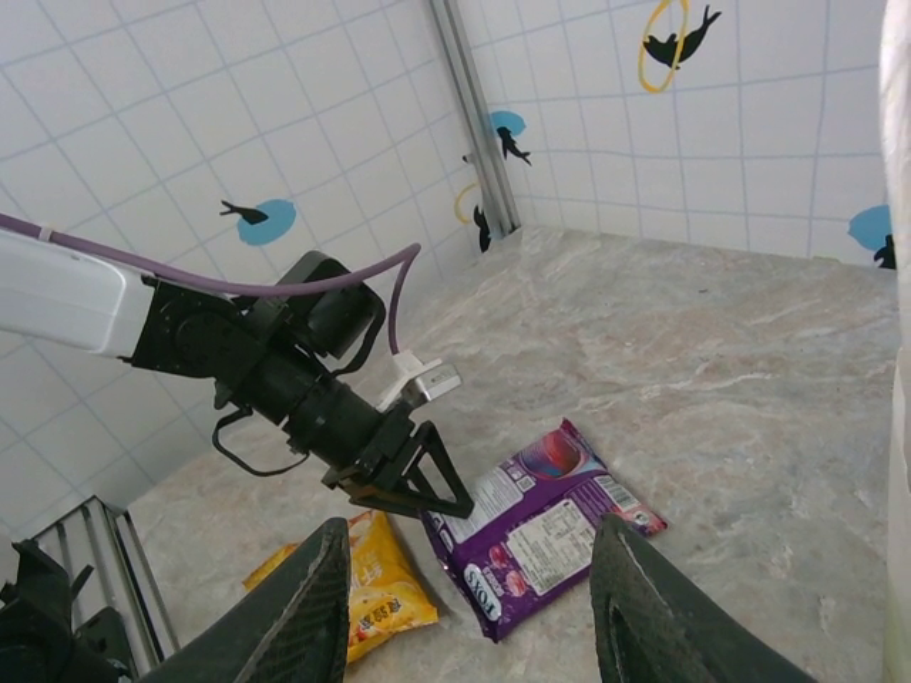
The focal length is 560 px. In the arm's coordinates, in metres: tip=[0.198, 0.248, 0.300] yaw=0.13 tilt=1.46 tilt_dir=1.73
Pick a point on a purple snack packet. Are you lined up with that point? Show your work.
Purple snack packet: at (520, 551)
Going straight down, the gripper lands: below the image
Offset right in the image ≈ -0.051 m
Offset up in the image ≈ 0.198 m
Image right, in the arm's axes = (cos(yaw), sin(yaw)) = (cos(0.13), sin(0.13)) = (0.992, 0.130)
Image up, in the arm's axes = (-sin(yaw), cos(yaw)) = (-0.130, 0.992)
Move = offset right · image right + offset up · image up = -0.051 · (0.992, 0.130) + 0.198 · (-0.130, 0.992) = (-0.076, 0.190) m
Goal = tip + move = (0.198, 0.248) + (-0.076, 0.190) = (0.122, 0.438) m
Distance to move = √((-0.076)² + 0.190²) = 0.205 m
Lined up (within 0.02 m)? 0.205 ≥ 0.02, so no
